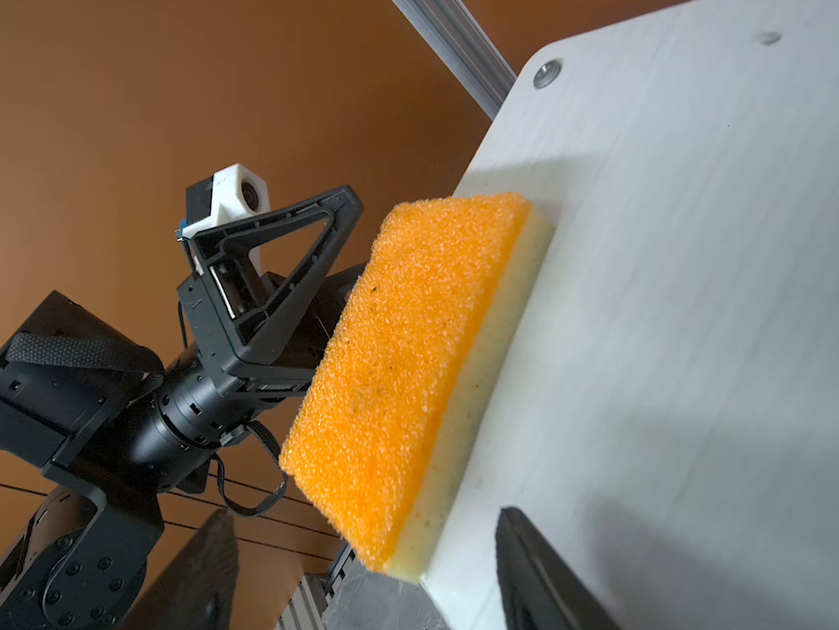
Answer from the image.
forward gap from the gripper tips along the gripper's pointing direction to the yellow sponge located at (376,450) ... 1.5 inches
